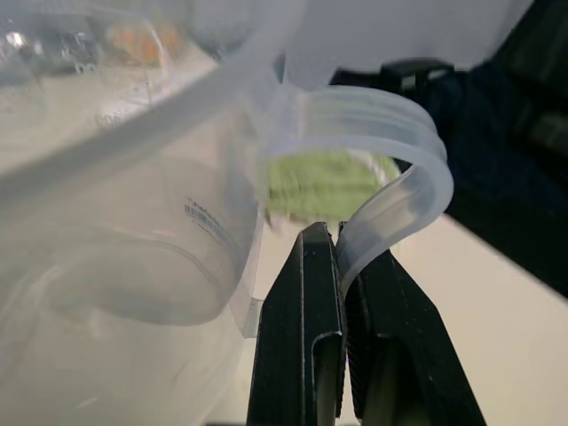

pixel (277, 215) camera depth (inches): 10.7
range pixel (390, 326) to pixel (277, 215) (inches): 8.4
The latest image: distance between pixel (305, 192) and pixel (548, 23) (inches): 34.3
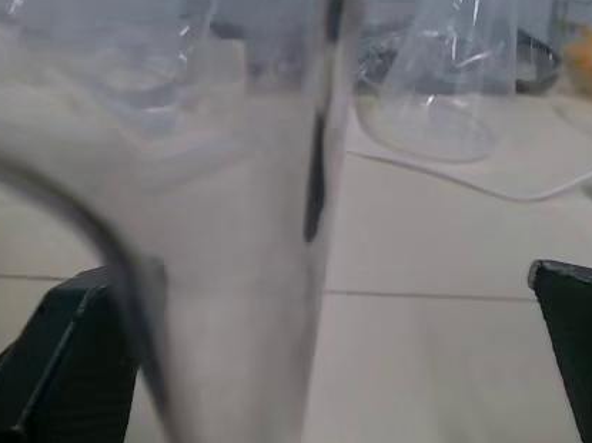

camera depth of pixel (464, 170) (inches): 14.7
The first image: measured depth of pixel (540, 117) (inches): 31.6
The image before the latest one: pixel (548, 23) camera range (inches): 30.9
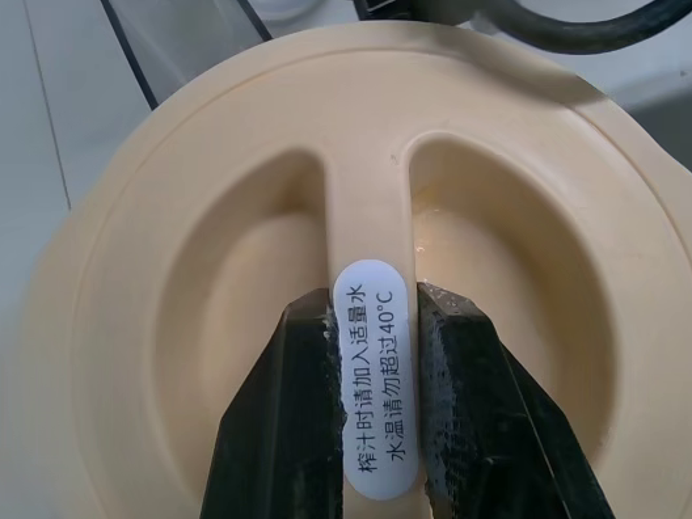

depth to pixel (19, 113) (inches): 13.2
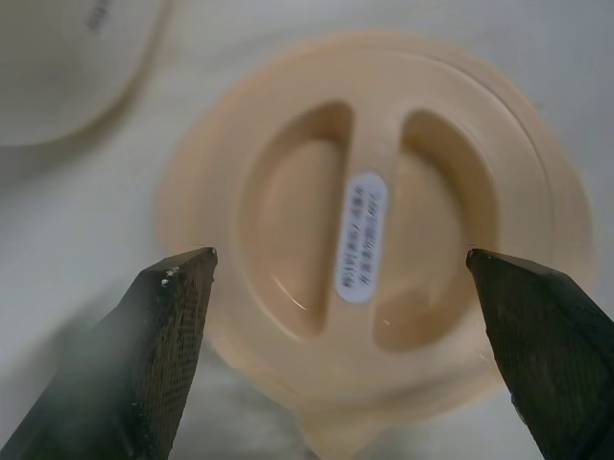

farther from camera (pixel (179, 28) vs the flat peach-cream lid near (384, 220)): pixel (179, 28)
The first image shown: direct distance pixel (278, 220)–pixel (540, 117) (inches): 32.9
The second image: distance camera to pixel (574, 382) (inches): 3.5
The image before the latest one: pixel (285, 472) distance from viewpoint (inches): 2.4
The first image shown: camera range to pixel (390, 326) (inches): 2.4
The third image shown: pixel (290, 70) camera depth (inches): 4.5
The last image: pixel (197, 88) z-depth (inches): 5.9
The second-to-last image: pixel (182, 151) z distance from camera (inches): 4.3
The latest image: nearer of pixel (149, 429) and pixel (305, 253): pixel (149, 429)
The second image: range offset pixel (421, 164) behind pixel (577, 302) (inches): 11.0
